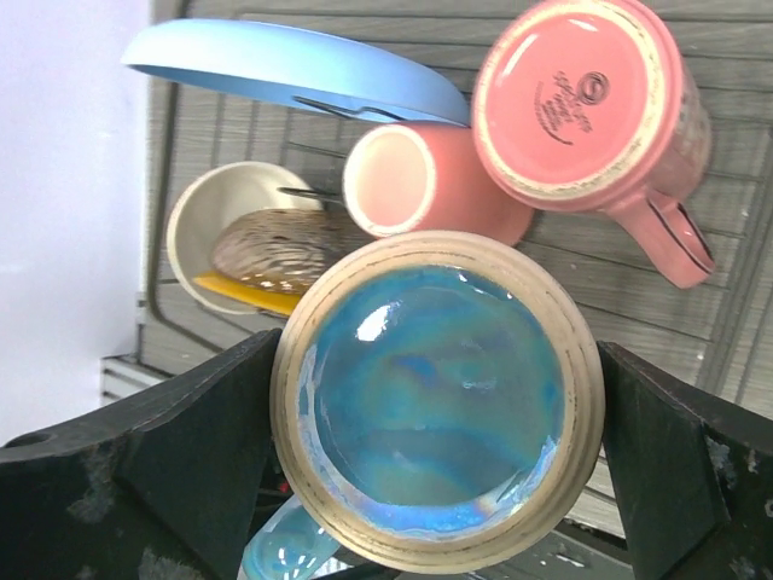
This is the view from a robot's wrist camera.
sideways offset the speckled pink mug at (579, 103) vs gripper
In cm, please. From here, 5.5 cm right.
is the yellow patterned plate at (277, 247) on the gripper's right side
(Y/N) N
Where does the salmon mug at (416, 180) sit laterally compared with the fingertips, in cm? That's 1.3 cm left.
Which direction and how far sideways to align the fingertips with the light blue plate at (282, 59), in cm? Around 6.9 cm left.
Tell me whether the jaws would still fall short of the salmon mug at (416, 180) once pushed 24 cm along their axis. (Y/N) N
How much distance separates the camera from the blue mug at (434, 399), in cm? Close to 12.6 cm.
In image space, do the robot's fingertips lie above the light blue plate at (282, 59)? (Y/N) N.
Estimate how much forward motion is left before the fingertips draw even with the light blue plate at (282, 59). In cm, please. The light blue plate at (282, 59) is 13.8 cm ahead.
